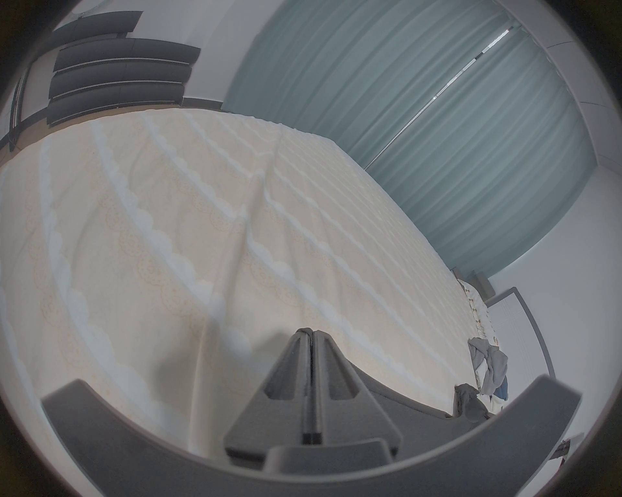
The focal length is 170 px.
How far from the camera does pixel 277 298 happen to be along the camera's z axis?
141mm

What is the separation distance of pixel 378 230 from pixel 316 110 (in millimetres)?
1369

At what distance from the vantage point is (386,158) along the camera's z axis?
1.143 metres

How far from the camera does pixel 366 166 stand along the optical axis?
1.234 m

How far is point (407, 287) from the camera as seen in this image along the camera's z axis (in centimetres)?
32.5

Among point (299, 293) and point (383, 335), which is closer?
point (299, 293)

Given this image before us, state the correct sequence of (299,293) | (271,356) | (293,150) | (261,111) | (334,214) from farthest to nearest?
(261,111) > (293,150) > (334,214) > (299,293) > (271,356)

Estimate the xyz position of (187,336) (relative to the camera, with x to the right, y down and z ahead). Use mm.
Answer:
(-77, 55, 84)

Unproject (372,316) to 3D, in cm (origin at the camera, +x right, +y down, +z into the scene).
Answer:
(8.2, 8.9, 20.2)

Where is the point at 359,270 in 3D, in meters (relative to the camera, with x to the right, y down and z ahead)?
(0.074, 0.033, 0.245)

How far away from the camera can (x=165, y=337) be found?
0.245ft

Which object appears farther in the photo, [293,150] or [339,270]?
[293,150]

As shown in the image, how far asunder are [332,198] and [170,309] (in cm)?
33.2

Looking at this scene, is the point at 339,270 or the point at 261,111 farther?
the point at 261,111

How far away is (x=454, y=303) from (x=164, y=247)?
92.8cm

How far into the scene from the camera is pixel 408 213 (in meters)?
1.274

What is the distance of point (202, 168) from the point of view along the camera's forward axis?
6.92 inches

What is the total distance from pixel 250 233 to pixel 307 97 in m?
1.629

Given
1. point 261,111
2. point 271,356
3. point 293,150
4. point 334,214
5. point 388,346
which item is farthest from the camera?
point 261,111

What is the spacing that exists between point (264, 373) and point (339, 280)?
0.137 meters

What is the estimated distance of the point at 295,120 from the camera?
1.289 metres

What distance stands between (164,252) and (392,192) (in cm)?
146.1

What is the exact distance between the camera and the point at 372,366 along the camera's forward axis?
0.154 m
